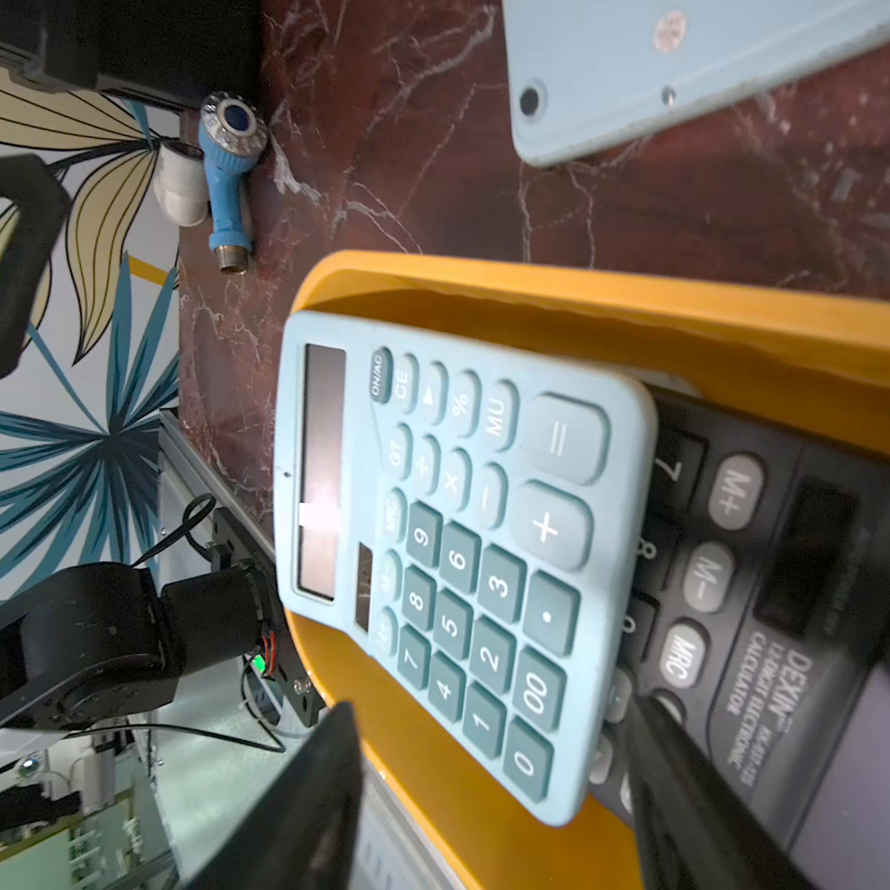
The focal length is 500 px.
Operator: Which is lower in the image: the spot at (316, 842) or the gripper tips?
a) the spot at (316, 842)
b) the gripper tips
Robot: a)
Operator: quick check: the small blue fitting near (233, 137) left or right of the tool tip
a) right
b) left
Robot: b)
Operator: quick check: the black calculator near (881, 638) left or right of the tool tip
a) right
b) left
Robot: a)
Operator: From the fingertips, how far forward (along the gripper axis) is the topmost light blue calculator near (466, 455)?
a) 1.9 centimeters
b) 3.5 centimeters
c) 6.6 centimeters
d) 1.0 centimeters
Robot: c)
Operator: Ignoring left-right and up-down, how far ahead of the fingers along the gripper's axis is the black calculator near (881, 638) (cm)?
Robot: 1.3 centimeters.
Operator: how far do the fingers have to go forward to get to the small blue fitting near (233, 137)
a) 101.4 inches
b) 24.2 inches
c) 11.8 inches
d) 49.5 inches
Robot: c)
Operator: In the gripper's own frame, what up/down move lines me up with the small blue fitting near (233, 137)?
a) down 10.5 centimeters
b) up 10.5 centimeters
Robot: b)
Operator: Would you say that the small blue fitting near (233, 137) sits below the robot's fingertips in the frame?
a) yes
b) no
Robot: b)
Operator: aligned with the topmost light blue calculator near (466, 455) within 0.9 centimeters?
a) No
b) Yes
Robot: a)
